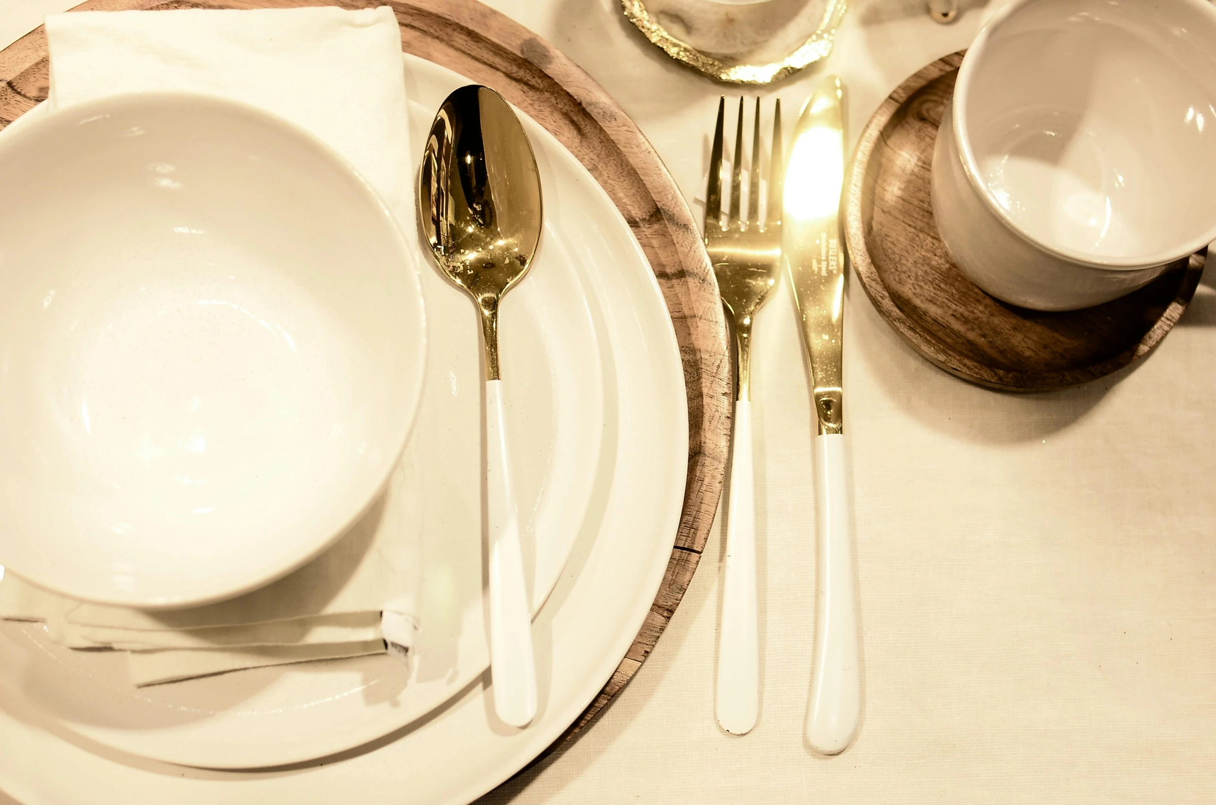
Query: Measure the gold butter knife at pixel (826, 378) to the gold fork at pixel (744, 297), straight line. Use mm. Answer in JSON.
Result: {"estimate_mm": 39}
Query: Measure longest side of the gold fork at pixel (744, 297). Use mm. Answer in JSON.
Result: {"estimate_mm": 204}
Query: What does the fork tine at pixel (715, 173) measure across? Use mm. Answer in JSON.
Result: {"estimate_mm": 4}
Query: Measured side to side, is the wooden coaster at pixel (954, 297) larger than 50 mm? Answer in JSON.
Result: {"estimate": true}
Query: How long would a straight line from the fork tine at pixel (715, 173) to the wooden coaster at pixel (954, 297) be? Use mm. Answer in JSON.
Result: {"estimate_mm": 92}
Query: How long is the fork tine at pixel (715, 173) at its longest point? Use mm. Answer in JSON.
Result: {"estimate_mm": 47}
Query: For this image, determine the depth of the gold butter knife at pixel (826, 378). Use mm. Answer in JSON.
Result: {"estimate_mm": 356}
